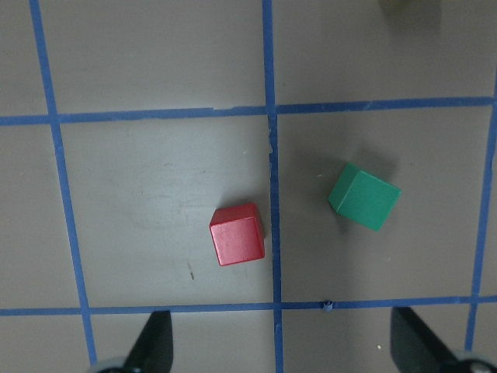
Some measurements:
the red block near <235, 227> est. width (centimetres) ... 5.1
